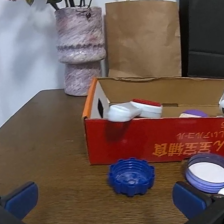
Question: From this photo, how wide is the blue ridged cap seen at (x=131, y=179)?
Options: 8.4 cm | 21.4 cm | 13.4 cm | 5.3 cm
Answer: 5.3 cm

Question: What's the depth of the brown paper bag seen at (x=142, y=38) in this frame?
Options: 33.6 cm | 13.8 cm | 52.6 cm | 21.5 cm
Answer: 52.6 cm

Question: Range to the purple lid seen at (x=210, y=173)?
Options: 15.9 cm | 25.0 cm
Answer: 25.0 cm

